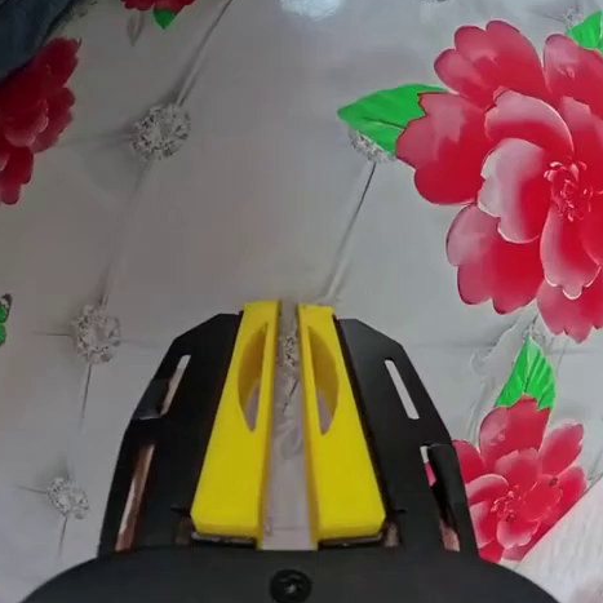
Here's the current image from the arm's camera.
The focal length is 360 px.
From the lens, pixel x=333, y=598 is about 0.04 meters away.
Relative to the camera, pixel x=398, y=602 sits at a depth of 0.04 meters.
As far as I can tell, pixel x=189, y=568 is 0.05 meters from the camera.
Pixel x=315, y=576 sits 0.05 meters from the camera.
The camera sees pixel x=202, y=555 at a depth of 0.05 meters.
